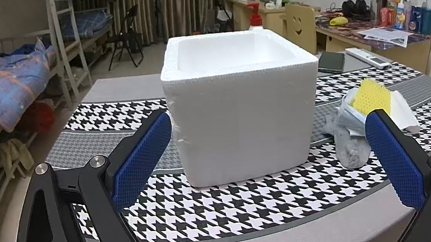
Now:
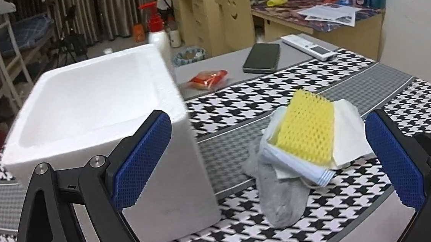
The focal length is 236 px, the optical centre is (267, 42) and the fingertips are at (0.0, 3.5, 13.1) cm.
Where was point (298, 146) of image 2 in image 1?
[368, 111]
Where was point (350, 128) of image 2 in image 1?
[402, 110]
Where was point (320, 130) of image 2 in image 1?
[382, 105]
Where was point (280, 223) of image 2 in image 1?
[351, 164]
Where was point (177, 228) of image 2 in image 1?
[278, 157]
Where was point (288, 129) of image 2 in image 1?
[360, 100]
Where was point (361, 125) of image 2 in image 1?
[409, 109]
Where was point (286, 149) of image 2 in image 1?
[360, 111]
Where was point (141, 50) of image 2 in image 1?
[255, 32]
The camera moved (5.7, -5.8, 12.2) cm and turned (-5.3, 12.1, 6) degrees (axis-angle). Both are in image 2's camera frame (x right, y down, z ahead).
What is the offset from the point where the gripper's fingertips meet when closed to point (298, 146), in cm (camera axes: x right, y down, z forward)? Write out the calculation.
Same point in image 1: (368, 111)
Lens distortion: large, but it has little effect on this depth
Without the rotation = (368, 111) rotated by (5.3, -12.1, -6) degrees = (317, 77)
Disparity in y = 77 - 146 = -69 px
Pixels from centre = 77 - 42 = 35 px
Depth = (focal length × move down - pixels from centre × move ahead) / disparity = (236 × (-5.8) - 35 × 12.2) / (-69) = (-1368.8 - 427) / (-69) = -1795.8 / (-69) = 26.0 cm
Right of the camera ≈ 3.7 cm
Down from the camera ≈ 12.5 cm
From the fingertips = (right, down, depth) - fingertips = (3.7, 12.5, 26.0) - (0.0, 3.5, 13.1) = (3.7, 9.0, 12.9) cm
Between the fingers? no
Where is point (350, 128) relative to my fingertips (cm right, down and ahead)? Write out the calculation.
Same point in image 1: (402, 110)
Lens distortion: large, but it has little effect on this depth
Without the rotation = (402, 110) rotated by (5.3, -12.1, -6) degrees = (345, 72)
Disparity in y = 72 - 128 = -56 px
Pixels from centre = 72 - 42 = 30 px
Depth = (focal length × move down - pixels from centre × move ahead) / disparity = (236 × (-5.8) - 30 × 12.2) / (-56) = (-1368.8 - 366) / (-56) = -1734.8 / (-56) = 31.0 cm
Right of the camera ≈ 12.1 cm
Down from the camera ≈ 12.5 cm
From the fingertips = (right, down, depth) - fingertips = (12.1, 12.5, 31.0) - (0.0, 3.5, 13.1) = (12.1, 9.0, 17.9) cm
Between the fingers? no
